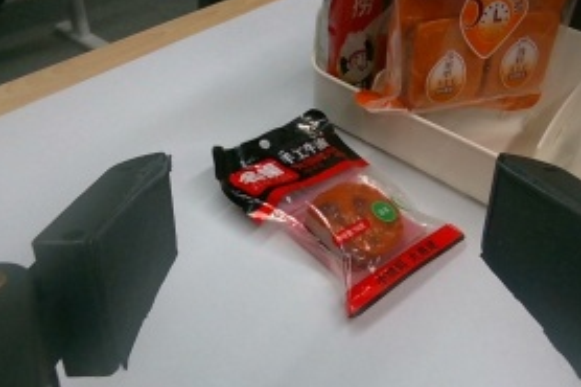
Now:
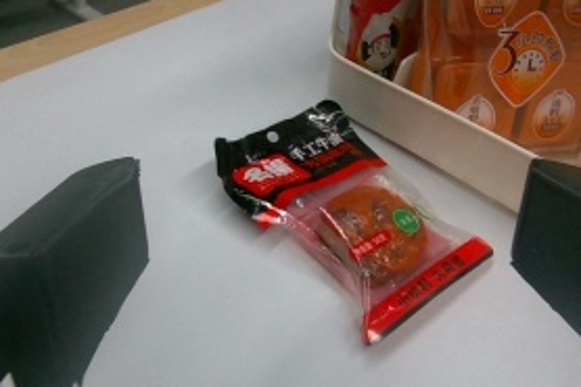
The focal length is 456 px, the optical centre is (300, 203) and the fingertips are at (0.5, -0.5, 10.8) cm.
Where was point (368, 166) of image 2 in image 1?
[351, 166]
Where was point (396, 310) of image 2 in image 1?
[374, 288]
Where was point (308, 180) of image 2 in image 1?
[297, 180]
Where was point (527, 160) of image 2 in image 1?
[493, 157]
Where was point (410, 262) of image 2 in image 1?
[388, 246]
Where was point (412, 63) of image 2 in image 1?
[387, 70]
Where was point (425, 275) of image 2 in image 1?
[401, 257]
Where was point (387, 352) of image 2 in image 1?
[369, 324]
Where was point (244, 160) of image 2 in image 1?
[239, 165]
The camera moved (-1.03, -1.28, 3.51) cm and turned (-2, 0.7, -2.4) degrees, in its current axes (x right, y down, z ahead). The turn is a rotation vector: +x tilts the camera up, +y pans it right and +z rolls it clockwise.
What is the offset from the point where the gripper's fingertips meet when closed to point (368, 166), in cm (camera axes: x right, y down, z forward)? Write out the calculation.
Match in image 1: (351, 166)
Lens distortion: small
Without the rotation = (351, 166) rotated by (2, -0.7, 2.4) degrees = (347, 152)
Shift in x = 347 - 368 = -21 px
Pixels from centre = 347 - 300 = 47 px
Depth = (focal length × move right - pixels from centre × move ahead) / shift = (456 × (-1.03) - 47 × 3.51) / (-21) = (-469.68 - 164.97) / (-21) = -634.65 / (-21) = 30.2 cm
Right of the camera = (x - centre x) × depth / focal length = (368 - 300) × 30.2 / 456 = 4.5 cm
Down from the camera = (y - centre y) × depth / focal length = (166 - 203) × 30.2 / 456 = -2.5 cm
Offset = (right, down, depth) - fingertips = (4.5, -2.5, 30.2) - (0.5, -0.5, 10.8) = (4.0, -2.0, 19.4) cm
Between the fingers? no
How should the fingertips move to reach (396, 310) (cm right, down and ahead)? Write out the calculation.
Match in image 1: (374, 288)
Lens distortion: small
Without the rotation = (374, 288) rotated by (2, -0.7, 2.4) degrees = (365, 274)
Shift in y = 274 - 310 = -36 px
Pixels from centre = 274 - 203 = 71 px
Depth = (focal length × move down - pixels from centre × move ahead) / shift = (456 × (-1.28) - 71 × 3.51) / (-36) = (-583.68 - 249.21) / (-36) = -832.89 / (-36) = 23.1 cm
Right of the camera = (x - centre x) × depth / focal length = (396 - 300) × 23.1 / 456 = 4.9 cm
Down from the camera = (y - centre y) × depth / focal length = (310 - 203) × 23.1 / 456 = 5.4 cm
Offset = (right, down, depth) - fingertips = (4.9, 5.4, 23.1) - (0.5, -0.5, 10.8) = (4.4, 5.9, 12.3) cm
Between the fingers? no
